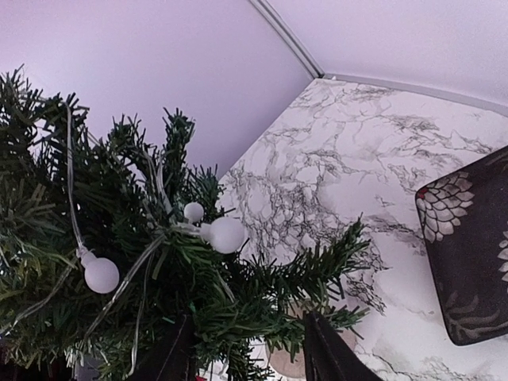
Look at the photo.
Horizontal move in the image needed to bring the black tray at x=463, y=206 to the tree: left.
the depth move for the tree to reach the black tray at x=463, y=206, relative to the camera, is farther
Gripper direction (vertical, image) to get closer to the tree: up.
